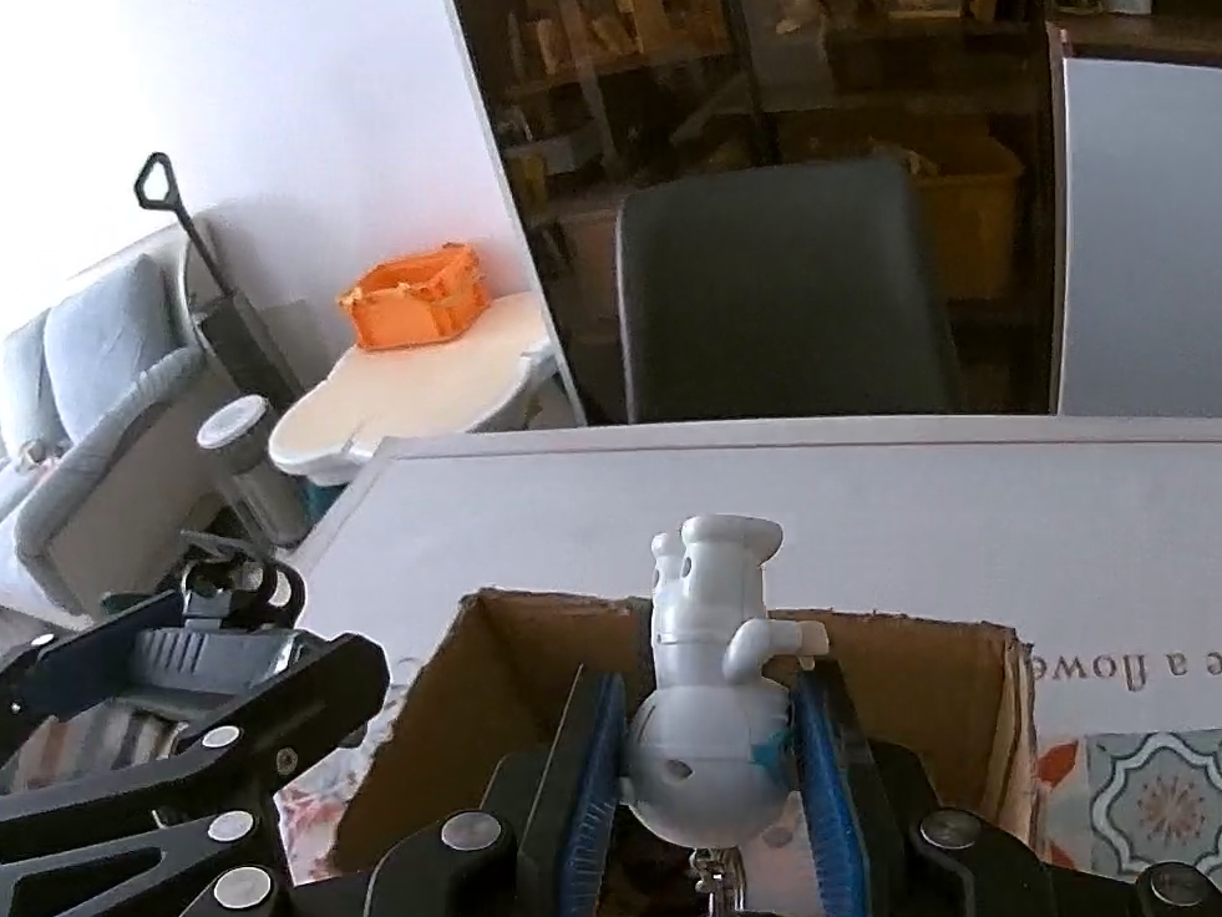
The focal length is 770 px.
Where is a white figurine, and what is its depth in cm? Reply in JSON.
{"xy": [706, 744], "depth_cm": 10.5}
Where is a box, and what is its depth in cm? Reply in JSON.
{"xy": [948, 693], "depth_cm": 28.9}
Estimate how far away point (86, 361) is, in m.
1.786
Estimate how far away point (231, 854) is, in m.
0.083
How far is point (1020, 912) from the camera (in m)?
0.062
